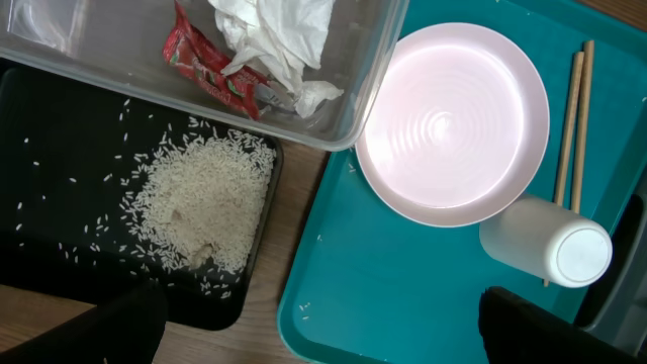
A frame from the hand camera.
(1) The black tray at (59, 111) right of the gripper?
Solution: Nope
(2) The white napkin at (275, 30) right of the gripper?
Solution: Nope
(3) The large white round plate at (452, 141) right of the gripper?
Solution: Yep
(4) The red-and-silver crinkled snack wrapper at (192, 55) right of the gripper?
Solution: Nope
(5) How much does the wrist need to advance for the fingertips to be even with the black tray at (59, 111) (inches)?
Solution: Around 8.6in
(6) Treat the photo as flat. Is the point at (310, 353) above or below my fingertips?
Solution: Below
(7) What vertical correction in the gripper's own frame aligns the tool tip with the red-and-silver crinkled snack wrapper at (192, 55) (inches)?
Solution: 2.0in up
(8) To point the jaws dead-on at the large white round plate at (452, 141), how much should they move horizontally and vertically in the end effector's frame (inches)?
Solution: 4.9in right / 1.3in down
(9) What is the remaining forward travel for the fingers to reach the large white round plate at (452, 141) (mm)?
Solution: Around 237mm
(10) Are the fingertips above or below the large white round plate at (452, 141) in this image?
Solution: Below
